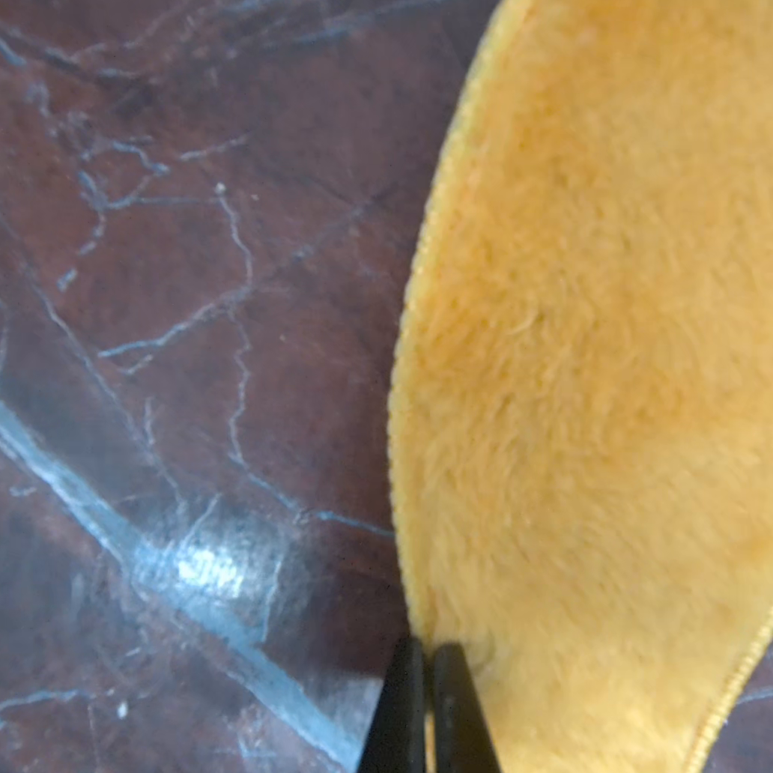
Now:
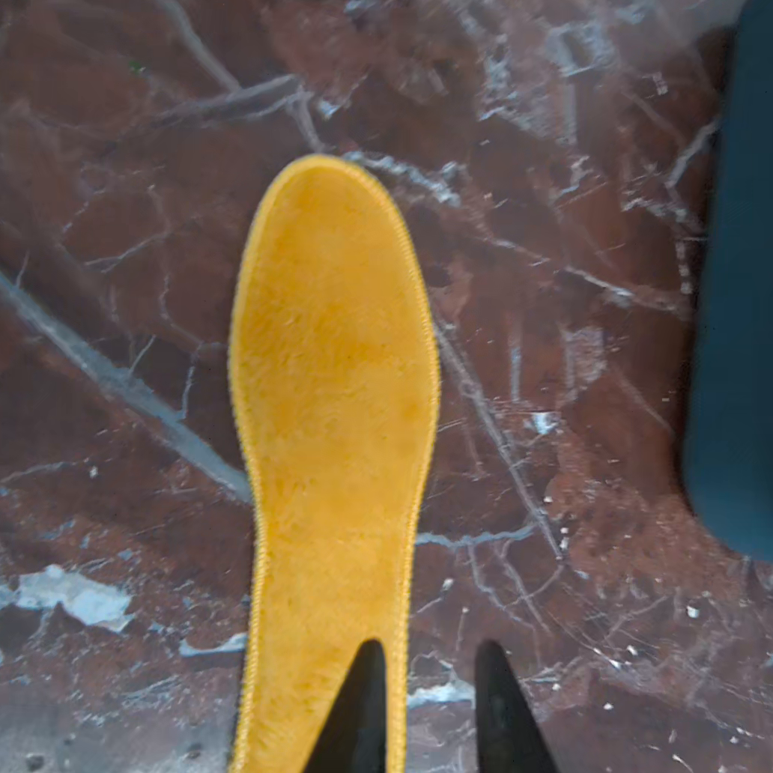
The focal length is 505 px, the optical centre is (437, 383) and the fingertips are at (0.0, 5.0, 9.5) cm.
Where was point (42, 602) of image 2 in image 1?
out of view
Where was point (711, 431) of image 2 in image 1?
out of view
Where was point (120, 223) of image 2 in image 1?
[162, 269]
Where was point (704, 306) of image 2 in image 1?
out of view
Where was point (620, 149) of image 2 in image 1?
out of view
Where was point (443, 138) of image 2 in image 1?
out of view
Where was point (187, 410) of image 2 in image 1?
[269, 629]
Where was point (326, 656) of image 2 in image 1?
out of view
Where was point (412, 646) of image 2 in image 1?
out of view
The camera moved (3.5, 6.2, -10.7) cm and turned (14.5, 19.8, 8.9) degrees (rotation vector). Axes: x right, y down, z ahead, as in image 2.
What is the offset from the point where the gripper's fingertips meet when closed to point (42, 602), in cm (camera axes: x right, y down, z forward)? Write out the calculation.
In image 1: out of view, so can't triangulate
Depth ≈ 15.2 cm
Right of the camera ≈ -11.9 cm
Down from the camera ≈ 6.2 cm
From the fingertips = (right, down, depth) − fingertips = (-11.9, 6.2, 15.2) − (0.0, 5.0, 9.5) = (-11.9, 1.2, 5.7) cm
Between the fingers? no
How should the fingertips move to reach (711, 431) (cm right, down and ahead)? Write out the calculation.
In image 1: out of view, so can't triangulate
Depth ≈ 23.4 cm
Right of the camera = (x − centre x) × depth ÷ focal length = (711 − 437) × 23.4 ÷ 505 = 12.7 cm
Down from the camera = (y − centre y) × depth ÷ focal length = (431 − 383) × 23.4 ÷ 505 = 2.2 cm
From the fingertips = (right, down, depth) − fingertips = (12.7, 2.2, 23.4) − (0.0, 5.0, 9.5) = (12.7, -2.8, 13.9) cm
Between the fingers? no
